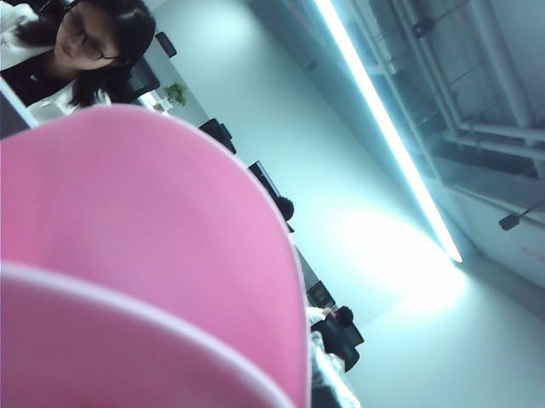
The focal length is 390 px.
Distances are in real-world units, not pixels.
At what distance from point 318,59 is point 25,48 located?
4687mm

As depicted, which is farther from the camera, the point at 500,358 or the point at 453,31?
the point at 500,358

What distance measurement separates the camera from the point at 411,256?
487.3cm

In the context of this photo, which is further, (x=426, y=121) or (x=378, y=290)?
(x=378, y=290)

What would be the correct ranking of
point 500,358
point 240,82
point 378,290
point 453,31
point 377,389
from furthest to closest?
point 240,82, point 378,290, point 377,389, point 500,358, point 453,31

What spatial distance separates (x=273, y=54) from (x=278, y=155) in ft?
4.812

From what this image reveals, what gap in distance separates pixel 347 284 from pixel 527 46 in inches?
120.93

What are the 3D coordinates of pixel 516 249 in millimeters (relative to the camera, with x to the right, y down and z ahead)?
(2418, 473, 3939)

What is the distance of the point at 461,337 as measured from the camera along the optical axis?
401.5cm

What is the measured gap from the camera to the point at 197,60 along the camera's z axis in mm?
5406

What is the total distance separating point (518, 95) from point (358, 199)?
2.304 meters

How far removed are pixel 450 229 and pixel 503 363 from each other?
67.32 inches

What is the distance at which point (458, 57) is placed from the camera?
343.2 centimetres

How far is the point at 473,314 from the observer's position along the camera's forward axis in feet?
13.568

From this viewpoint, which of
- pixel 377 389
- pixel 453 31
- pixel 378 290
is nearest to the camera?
pixel 453 31

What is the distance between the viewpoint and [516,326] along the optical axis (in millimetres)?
3791

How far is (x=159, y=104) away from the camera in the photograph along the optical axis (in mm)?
3498

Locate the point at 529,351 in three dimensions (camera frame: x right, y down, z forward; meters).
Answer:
(2.310, 1.367, 3.554)

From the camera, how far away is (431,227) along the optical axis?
496.0 cm

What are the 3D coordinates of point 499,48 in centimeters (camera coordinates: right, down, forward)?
(164.3, -114.8, 287.5)

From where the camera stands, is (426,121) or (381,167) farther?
(381,167)

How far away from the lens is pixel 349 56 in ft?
13.199

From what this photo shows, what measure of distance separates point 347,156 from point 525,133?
2.305 meters
